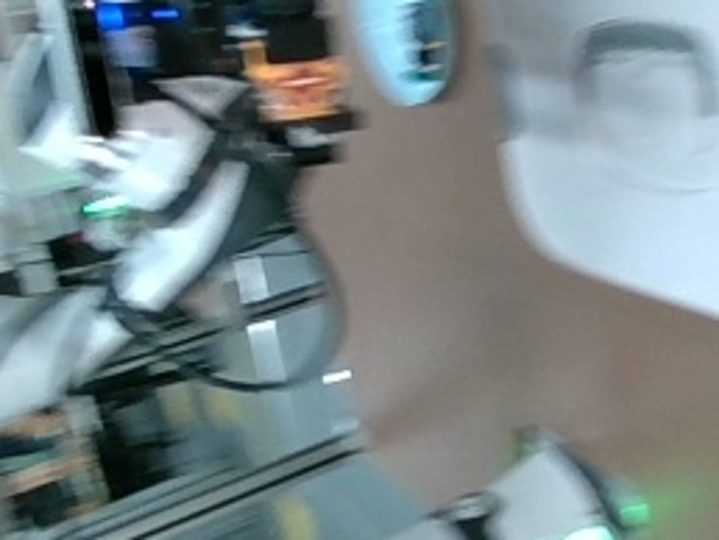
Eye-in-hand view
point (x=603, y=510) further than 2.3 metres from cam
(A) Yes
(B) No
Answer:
B
